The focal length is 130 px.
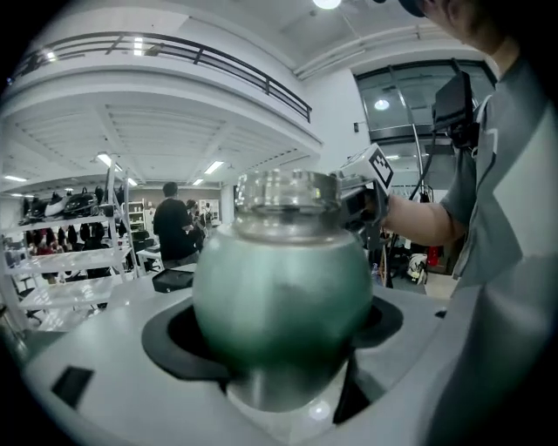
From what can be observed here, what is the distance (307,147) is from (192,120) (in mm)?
2150

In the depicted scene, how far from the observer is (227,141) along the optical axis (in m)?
2.505

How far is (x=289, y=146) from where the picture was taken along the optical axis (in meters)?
2.950

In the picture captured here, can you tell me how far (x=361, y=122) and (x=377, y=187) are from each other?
3.052 m

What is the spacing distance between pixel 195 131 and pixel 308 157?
2530mm

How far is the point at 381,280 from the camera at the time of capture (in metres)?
1.661

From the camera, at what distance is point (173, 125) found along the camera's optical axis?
5.189ft

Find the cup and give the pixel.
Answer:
(282, 296)

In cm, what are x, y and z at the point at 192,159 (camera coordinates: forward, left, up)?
(315.6, 241.7, 172.1)

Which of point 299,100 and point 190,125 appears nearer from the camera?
point 190,125

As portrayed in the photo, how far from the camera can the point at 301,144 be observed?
89.79 inches

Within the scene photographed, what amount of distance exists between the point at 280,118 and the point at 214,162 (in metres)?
1.818

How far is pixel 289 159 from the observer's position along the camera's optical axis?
11.073ft

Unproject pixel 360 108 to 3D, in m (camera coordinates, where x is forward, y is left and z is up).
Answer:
(1.904, -1.673, 2.266)

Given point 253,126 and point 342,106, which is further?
point 342,106

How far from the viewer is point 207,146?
2519mm

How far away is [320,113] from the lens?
2.574 meters

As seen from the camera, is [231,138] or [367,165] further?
[231,138]
